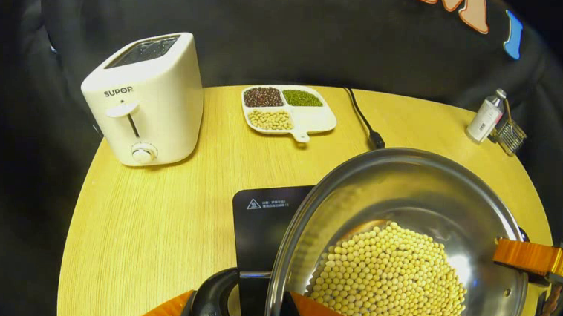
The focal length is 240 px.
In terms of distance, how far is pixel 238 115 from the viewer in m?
0.420

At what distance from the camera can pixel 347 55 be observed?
0.491 metres

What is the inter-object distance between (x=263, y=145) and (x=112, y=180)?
0.238 metres

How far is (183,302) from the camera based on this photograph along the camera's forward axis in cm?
9.8

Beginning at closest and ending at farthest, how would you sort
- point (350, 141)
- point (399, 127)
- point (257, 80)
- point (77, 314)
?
point (77, 314) → point (350, 141) → point (399, 127) → point (257, 80)

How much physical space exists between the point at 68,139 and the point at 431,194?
74.3 cm

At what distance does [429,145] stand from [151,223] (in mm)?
527

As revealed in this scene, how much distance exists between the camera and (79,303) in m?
0.141

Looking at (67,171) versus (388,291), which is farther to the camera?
(67,171)

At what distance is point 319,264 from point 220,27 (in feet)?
1.606

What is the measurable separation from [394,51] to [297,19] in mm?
244

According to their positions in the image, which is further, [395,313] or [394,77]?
[394,77]

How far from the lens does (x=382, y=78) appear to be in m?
0.545

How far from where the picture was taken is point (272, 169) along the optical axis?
33.1 cm

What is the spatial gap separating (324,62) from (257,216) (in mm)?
447

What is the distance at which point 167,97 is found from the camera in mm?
248

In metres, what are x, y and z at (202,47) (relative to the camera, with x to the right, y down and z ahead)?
(-0.152, -0.274, 0.438)

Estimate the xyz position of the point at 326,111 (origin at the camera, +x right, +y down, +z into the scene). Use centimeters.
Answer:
(8.6, -10.0, 43.5)

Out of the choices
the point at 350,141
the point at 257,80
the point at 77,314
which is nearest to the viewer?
the point at 77,314

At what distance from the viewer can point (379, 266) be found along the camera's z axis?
17.7 centimetres

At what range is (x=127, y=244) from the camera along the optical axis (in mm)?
213

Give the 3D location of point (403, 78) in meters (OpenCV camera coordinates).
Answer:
(0.332, -0.252, 0.545)

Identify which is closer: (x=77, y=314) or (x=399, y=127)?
(x=77, y=314)
